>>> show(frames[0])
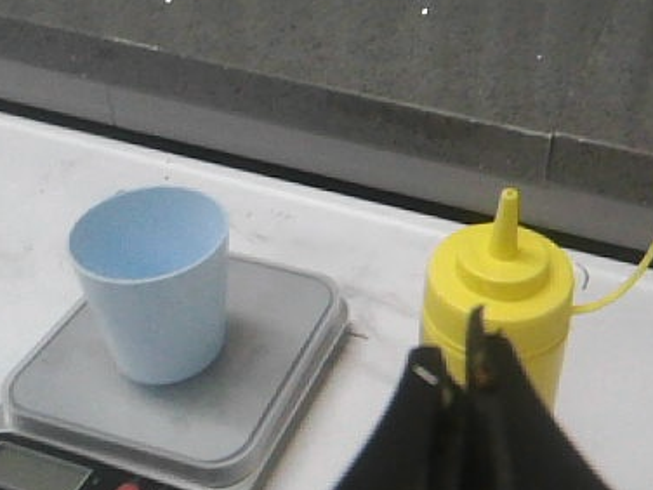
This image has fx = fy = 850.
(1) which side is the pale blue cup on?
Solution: Left
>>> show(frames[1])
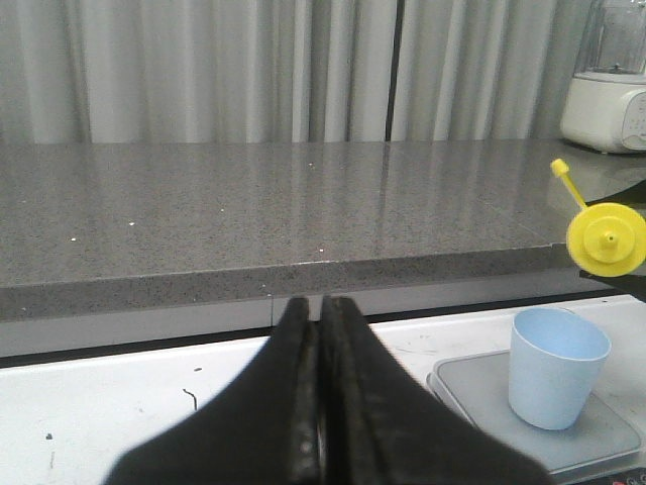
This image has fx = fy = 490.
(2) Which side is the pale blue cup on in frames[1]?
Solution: Right
